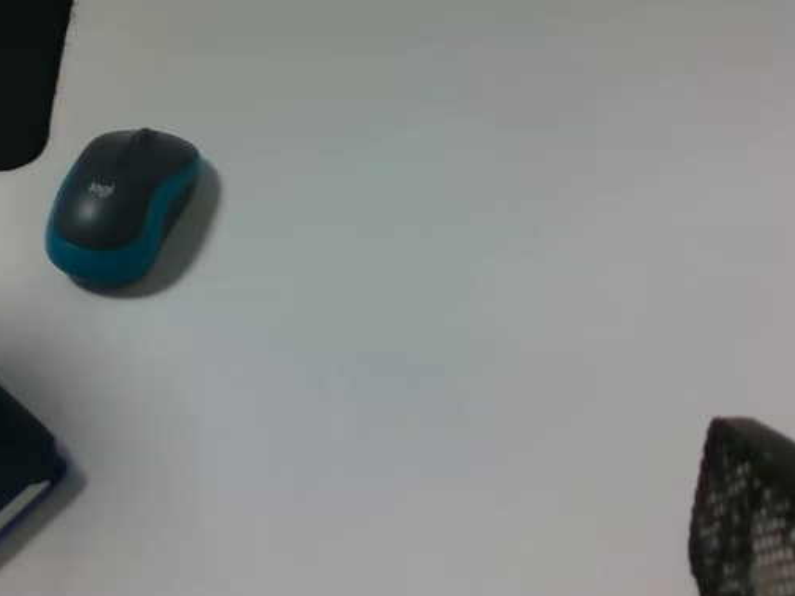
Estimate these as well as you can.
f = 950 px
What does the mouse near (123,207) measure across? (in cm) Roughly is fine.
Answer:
5 cm.
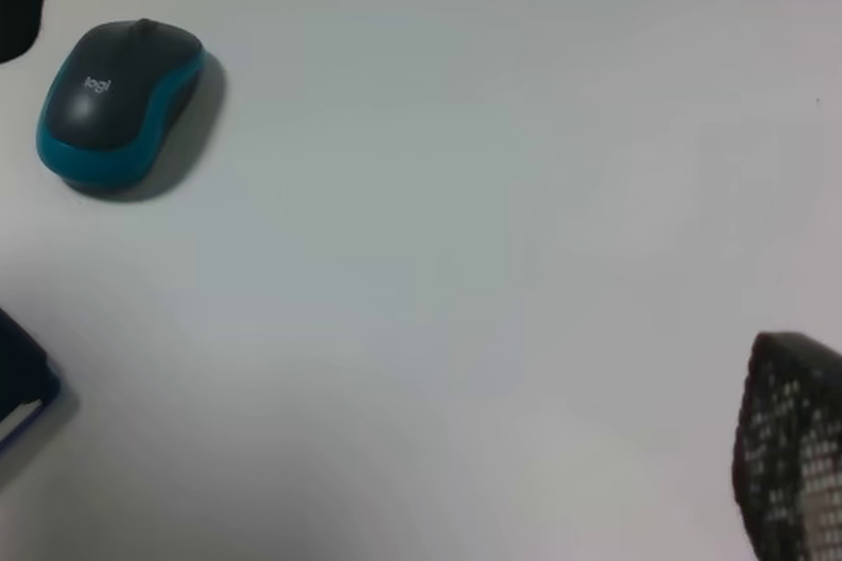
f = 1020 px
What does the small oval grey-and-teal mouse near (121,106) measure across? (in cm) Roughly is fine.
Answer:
5 cm.
